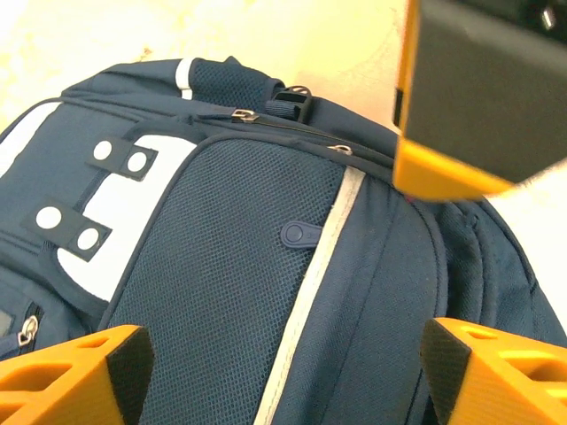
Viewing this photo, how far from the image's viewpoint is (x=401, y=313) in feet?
0.501

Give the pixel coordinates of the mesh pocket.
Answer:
[221, 266]

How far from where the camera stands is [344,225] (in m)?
0.168

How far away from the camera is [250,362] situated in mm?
157

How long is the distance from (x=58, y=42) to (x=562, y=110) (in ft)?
1.826

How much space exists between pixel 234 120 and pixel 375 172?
0.355 ft

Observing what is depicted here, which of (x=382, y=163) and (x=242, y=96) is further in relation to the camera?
(x=242, y=96)

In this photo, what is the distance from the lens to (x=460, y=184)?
4.08 inches

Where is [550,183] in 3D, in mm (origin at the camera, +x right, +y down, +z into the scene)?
(183, -18, 231)

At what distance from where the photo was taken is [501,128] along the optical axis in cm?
8.8

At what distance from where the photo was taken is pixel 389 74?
298 millimetres

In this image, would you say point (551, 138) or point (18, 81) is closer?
point (551, 138)

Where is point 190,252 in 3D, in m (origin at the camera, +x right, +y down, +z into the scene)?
(-0.050, 0.024, 0.193)

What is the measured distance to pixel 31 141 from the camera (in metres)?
0.271

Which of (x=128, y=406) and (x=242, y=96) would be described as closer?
(x=128, y=406)

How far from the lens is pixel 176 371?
17.2 centimetres

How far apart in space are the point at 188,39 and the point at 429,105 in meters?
0.367

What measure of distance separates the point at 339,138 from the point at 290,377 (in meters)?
0.136
